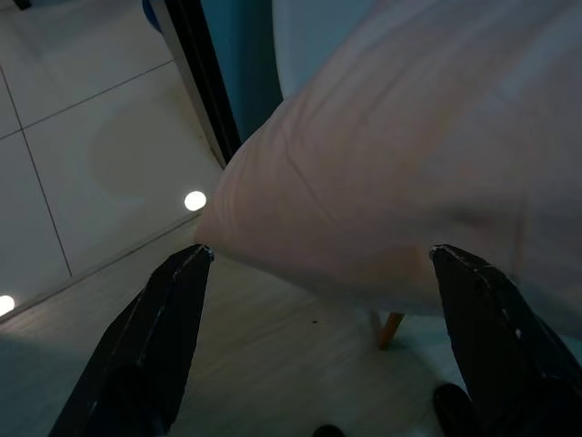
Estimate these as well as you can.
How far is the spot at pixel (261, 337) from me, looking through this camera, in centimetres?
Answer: 74.9
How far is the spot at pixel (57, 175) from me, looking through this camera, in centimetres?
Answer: 91.6
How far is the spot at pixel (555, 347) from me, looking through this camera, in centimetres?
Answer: 6.9
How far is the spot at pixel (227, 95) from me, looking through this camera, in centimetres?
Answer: 61.6
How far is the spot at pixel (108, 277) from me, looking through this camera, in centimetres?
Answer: 80.8
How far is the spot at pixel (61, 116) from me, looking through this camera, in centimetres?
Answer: 100.0
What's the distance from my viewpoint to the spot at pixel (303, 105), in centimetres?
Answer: 18.9
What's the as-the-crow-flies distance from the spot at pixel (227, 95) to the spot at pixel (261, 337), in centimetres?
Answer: 46.5
